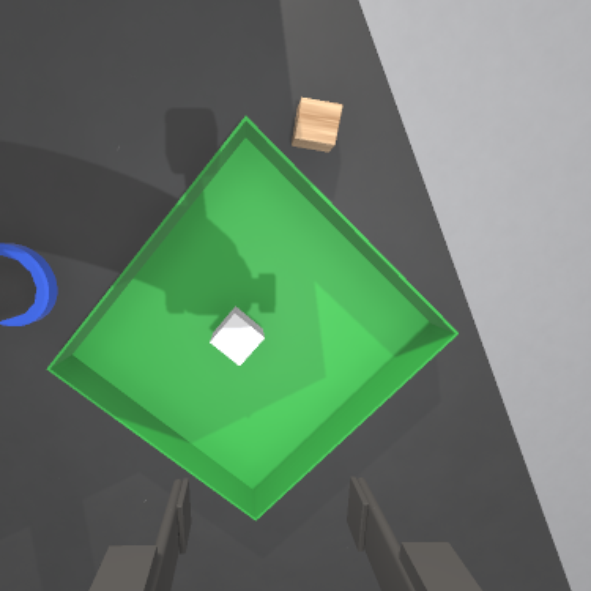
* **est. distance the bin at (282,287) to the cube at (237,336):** 3.2 in.
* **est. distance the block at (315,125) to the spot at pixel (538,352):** 63.0 in.
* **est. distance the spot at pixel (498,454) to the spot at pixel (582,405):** 60.3 in.
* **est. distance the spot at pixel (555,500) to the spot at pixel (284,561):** 73.1 in.
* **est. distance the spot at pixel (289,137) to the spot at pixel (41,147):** 10.0 in.
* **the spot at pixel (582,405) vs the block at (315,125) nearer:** The block at (315,125).
